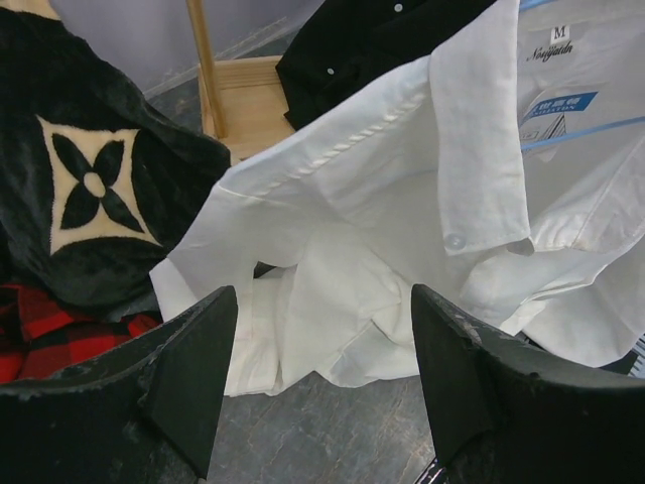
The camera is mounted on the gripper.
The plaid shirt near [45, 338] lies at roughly 370 millimetres from the camera.
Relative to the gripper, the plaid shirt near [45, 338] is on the left.
